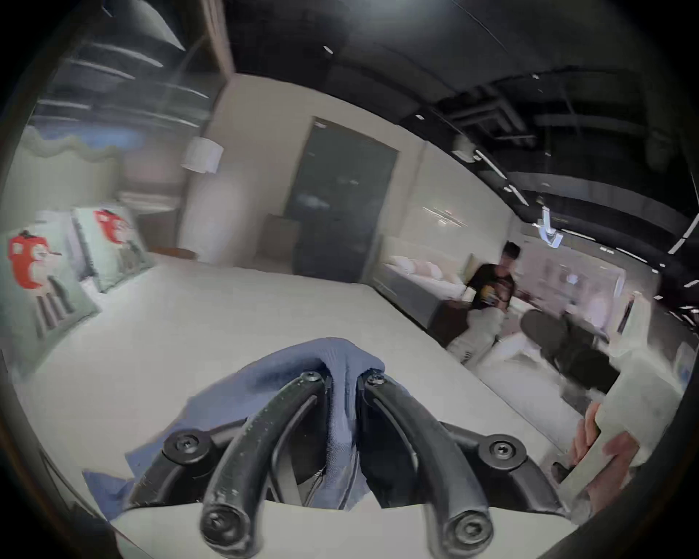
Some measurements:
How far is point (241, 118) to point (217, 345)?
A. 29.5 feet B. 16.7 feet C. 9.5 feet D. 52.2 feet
C.
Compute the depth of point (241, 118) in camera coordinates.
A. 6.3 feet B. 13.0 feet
A.
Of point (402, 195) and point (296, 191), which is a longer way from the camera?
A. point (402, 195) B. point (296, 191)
A.
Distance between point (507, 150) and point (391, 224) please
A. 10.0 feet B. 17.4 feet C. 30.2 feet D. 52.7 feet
A.
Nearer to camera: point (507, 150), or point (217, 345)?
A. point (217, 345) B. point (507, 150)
A.
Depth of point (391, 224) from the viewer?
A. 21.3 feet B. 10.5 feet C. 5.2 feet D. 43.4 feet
B.
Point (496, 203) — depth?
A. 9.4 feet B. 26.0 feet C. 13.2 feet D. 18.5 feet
C.
